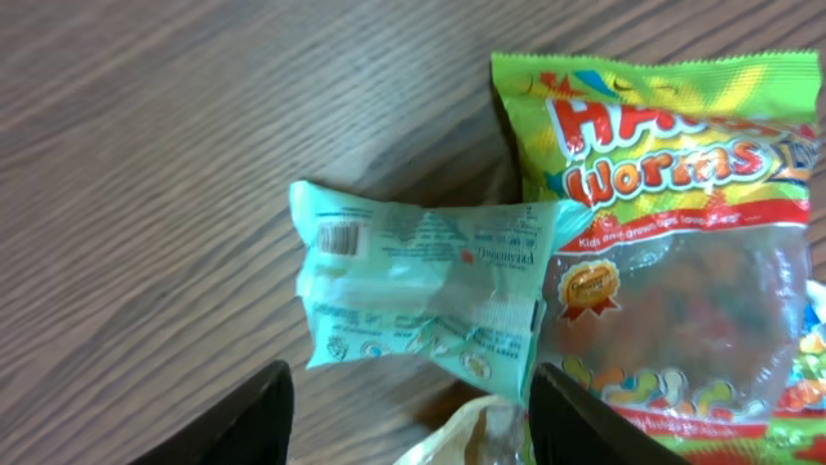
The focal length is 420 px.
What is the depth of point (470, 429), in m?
0.198
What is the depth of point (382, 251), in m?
0.168
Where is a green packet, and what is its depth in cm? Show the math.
Position in the image: (422, 277)
Edge pixels: (297, 283), (543, 301)
Size in pixels = √((543 - 297)² + (301 - 283)²) = 247 px
Physical size ≈ 10.2 cm
Depth = focal length × physical size / size in pixels = 420 × 10.2 / 247 = 17.3 cm
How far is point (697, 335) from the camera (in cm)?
17.0
